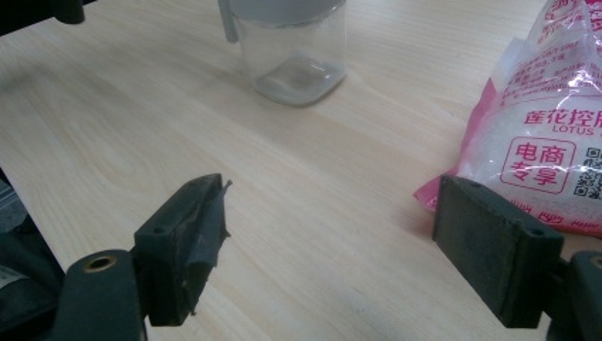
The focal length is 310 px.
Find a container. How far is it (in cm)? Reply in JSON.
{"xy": [288, 31], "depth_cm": 20.3}
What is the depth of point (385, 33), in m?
0.32
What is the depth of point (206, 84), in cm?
28.9
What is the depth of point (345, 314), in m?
0.14
